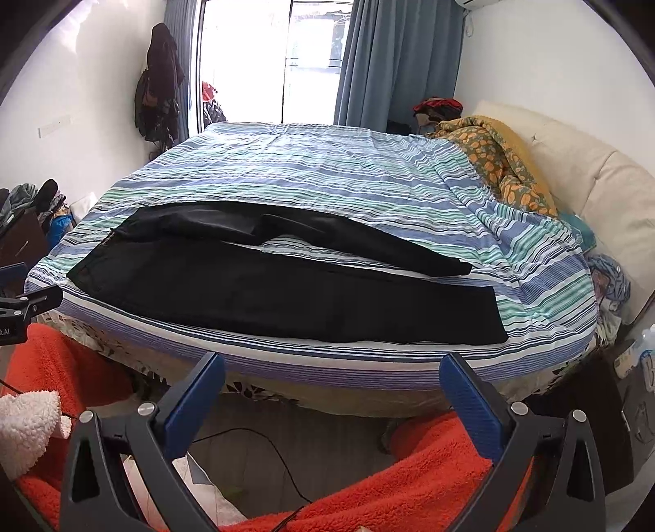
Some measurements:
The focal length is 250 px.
Operator: If you stretched a string from the spot at <249, 406> straight to the spot at <485, 154>, how long would it be, in centimetres?
Robot: Close to 135.4 centimeters.
Operator: If you stretched a string from the spot at <488, 285> straight to the spot at <221, 129>, how long would it be, in centimetres?
Robot: Close to 177.1 centimeters.
Operator: If you stretched a string from the spot at <141, 384> straight to the spot at <172, 142>, how long would it be, in centimetres?
Robot: Close to 264.1 centimeters.
Operator: Work out how far the spot at <172, 142> is from the camera's viewpoint. [centimetres]
Robot: Roughly 208.6 centimeters.
Operator: Is the spot at <249, 406> farther from the camera than the spot at <485, 154>? True or false?
Robot: false
Operator: Where along the depth axis is the spot at <488, 285>, counting from the camera, in centimetres?
Robot: Roughly 46.1 centimeters from the viewpoint.
